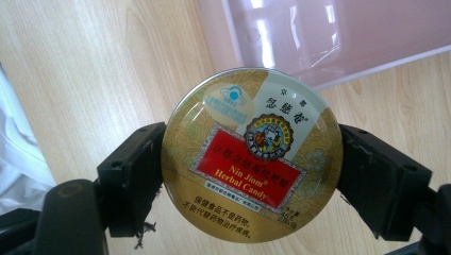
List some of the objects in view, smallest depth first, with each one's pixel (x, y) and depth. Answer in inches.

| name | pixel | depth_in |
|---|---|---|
| pink plastic bin | [321, 44] | 10.0 |
| white cloth | [26, 177] | 11.2 |

